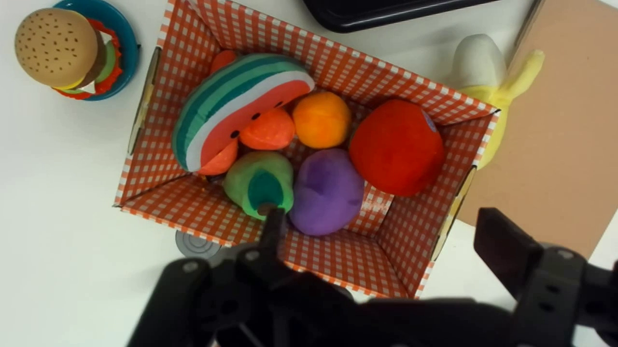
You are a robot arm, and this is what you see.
is there a red-checked basket here
yes
What depth does the camera see the red plush near [397, 147] at in inches?
11.1 in
Does the spot at [590, 198] or the watermelon plush sit farther from the camera?
the spot at [590, 198]
Is the spot at [19, 160] nearer the camera than the spot at [352, 170], or is it the reverse?
the spot at [352, 170]
Please report the distance between the lens and the spot at [458, 202]. Give it in inches.
11.0 in
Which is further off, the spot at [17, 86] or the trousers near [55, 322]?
I can't see the trousers here.
